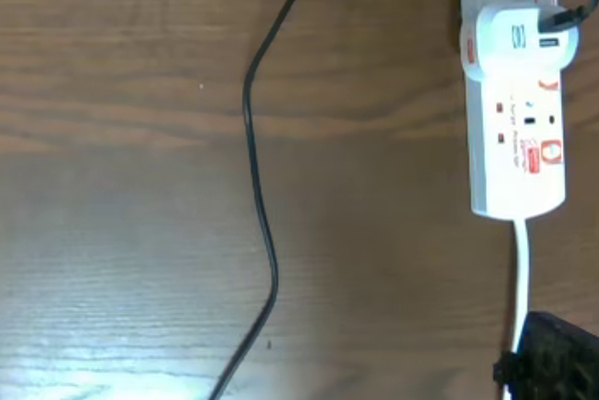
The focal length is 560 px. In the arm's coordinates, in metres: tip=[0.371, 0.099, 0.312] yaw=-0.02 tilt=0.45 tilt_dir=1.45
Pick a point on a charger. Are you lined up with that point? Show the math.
Charger: pixel (272, 253)
Spot straight below the gripper: (199, 231)
Gap right in the picture ≈ 0.055 m
Gap up in the picture ≈ -0.017 m
Picture right, in the arm's axes = (cos(yaw), sin(yaw)) = (cos(-0.02), sin(-0.02)) = (1.000, -0.020)
Picture up, in the arm's axes = (-sin(yaw), cos(yaw)) = (0.020, 1.000)
Move = gap right · picture right + gap up · picture up = 0.055 · (1.000, -0.020) + (-0.017) · (0.020, 1.000) = (0.055, -0.018) m
Target = tip + move = (0.371, 0.099) + (0.055, -0.018) = (0.426, 0.081) m
Length of the move = √(0.055² + (-0.018)²) = 0.058 m
Lined up (within 0.02 m)? 0.058 ≥ 0.02, so no
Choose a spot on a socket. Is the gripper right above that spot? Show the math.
Socket: pixel (514, 91)
Spot straight below the gripper: (199, 231)
Gap right in the picture ≈ 0.226 m
Gap up in the picture ≈ 0.104 m
Picture right, in the arm's axes = (cos(yaw), sin(yaw)) = (cos(-0.02), sin(-0.02)) = (1.000, -0.020)
Picture up, in the arm's axes = (-sin(yaw), cos(yaw)) = (0.020, 1.000)
Move = gap right · picture right + gap up · picture up = 0.226 · (1.000, -0.020) + 0.104 · (0.020, 1.000) = (0.228, 0.099) m
Target = tip + move = (0.371, 0.099) + (0.228, 0.099) = (0.599, 0.198) m
Length of the move = √(0.228² + 0.099²) = 0.249 m
Lined up (within 0.02 m)? 0.249 ≥ 0.02, so no
